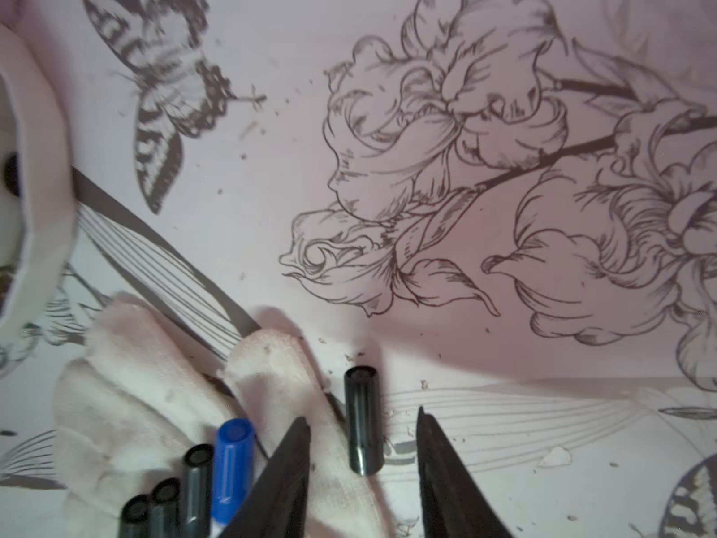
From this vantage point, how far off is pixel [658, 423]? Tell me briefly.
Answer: It's roughly 4.1 inches from the lens.
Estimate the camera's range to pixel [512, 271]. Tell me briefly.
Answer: Roughly 4.2 inches.
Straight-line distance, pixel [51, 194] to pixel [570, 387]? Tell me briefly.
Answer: Estimated: 8.5 inches.
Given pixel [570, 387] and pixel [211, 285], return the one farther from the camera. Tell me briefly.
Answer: Pixel [211, 285] is further.
